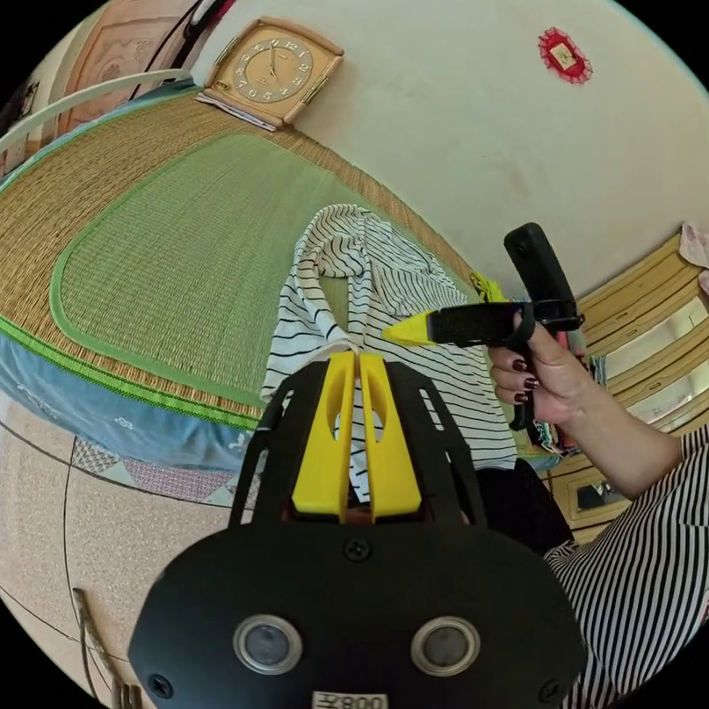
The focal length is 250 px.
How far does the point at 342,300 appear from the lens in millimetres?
469

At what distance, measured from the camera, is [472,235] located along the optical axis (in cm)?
119.5

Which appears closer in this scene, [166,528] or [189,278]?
[189,278]

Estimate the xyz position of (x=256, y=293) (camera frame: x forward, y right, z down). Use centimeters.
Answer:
(34.8, -14.6, -9.2)

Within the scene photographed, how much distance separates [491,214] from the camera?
1080mm

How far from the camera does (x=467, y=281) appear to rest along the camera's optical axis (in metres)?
1.147

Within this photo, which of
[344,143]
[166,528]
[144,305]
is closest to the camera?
[144,305]

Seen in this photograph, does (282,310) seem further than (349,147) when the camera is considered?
No

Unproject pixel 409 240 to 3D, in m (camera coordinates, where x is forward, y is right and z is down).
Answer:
(0.848, 0.204, -0.425)

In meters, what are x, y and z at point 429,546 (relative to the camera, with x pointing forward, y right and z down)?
(0.045, 0.017, 0.045)

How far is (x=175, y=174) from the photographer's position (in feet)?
1.079

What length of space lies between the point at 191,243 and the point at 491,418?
0.797 m

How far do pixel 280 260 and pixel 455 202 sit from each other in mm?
1084

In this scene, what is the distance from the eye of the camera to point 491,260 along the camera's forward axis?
51.99 inches

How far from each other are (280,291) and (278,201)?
0.904 feet

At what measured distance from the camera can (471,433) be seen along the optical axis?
51.7cm

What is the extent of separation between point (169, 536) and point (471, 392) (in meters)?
1.006

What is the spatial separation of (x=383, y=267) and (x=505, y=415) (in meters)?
0.602

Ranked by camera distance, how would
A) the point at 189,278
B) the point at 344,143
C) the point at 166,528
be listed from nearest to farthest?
the point at 189,278
the point at 166,528
the point at 344,143

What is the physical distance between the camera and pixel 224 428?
25.3cm

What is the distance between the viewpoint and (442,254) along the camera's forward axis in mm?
1064

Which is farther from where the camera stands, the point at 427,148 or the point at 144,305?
the point at 427,148

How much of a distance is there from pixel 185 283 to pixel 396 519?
35.2cm
